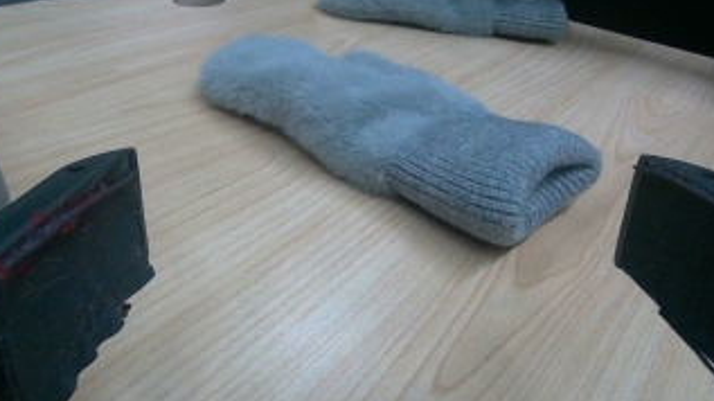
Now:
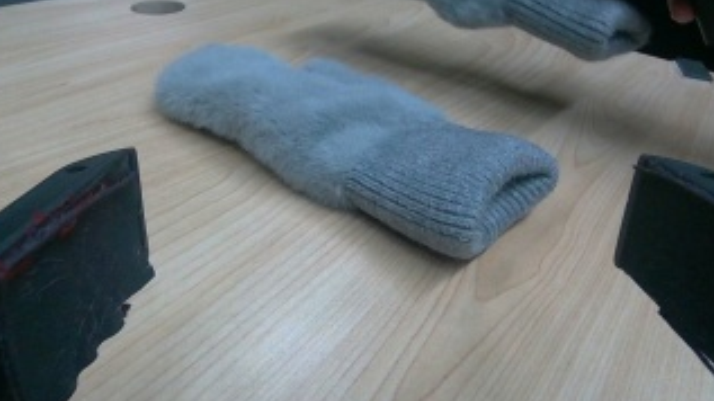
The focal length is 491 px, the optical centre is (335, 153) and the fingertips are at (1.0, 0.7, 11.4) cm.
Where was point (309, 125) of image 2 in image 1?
[352, 111]
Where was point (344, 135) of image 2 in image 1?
[386, 122]
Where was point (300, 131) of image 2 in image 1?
[343, 118]
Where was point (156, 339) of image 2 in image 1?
[207, 309]
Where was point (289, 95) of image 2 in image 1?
[332, 83]
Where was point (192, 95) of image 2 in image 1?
[237, 82]
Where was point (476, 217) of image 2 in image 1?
[519, 203]
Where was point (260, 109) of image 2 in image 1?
[303, 96]
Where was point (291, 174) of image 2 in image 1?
[333, 160]
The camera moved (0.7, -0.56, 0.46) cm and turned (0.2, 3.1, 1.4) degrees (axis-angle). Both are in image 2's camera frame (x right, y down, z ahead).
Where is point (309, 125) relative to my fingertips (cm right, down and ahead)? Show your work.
In image 1: (352, 111)
Lens distortion: small
Without the rotation = (352, 111) rotated by (-0.2, -3.1, -1.4) degrees = (324, 113)
Shift in x = 324 - 309 = 15 px
Pixels from centre = 324 - 335 = -11 px
Depth = (focal length * move right - pixels from centre * move ahead) / shift = (491 * 0.7 - (-11) * 0.46) / 15 = (343.7 - (-5.06)) / 15 = 348.76 / 15 = 23.3 cm
Right of the camera = (x - centre x) * depth / focal length = (309 - 335) * 23.3 / 491 = -1.2 cm
Down from the camera = (y - centre y) * depth / focal length = (125 - 153) * 23.3 / 491 = -1.3 cm
Offset = (right, down, depth) - fingertips = (-1.2, -1.3, 23.3) - (1.0, 0.7, 11.4) = (-2.2, -2.0, 11.9) cm
If I closed now, would that point be between the fingertips? no
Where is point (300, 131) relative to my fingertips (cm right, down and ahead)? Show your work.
In image 1: (343, 118)
Lens distortion: small
Without the rotation = (343, 118) rotated by (-0.2, -3.1, -1.4) degrees = (316, 120)
Shift in x = 316 - 300 = 16 px
Pixels from centre = 316 - 335 = -19 px
Depth = (focal length * move right - pixels from centre * move ahead) / shift = (491 * 0.7 - (-19) * 0.46) / 16 = (343.7 - (-8.74)) / 16 = 352.44 / 16 = 22.0 cm
Right of the camera = (x - centre x) * depth / focal length = (300 - 335) * 22.0 / 491 = -1.6 cm
Down from the camera = (y - centre y) * depth / focal length = (131 - 153) * 22.0 / 491 = -1.0 cm
Offset = (right, down, depth) - fingertips = (-1.6, -1.0, 22.0) - (1.0, 0.7, 11.4) = (-2.6, -1.7, 10.6) cm
If I closed now, would that point be between the fingertips? no
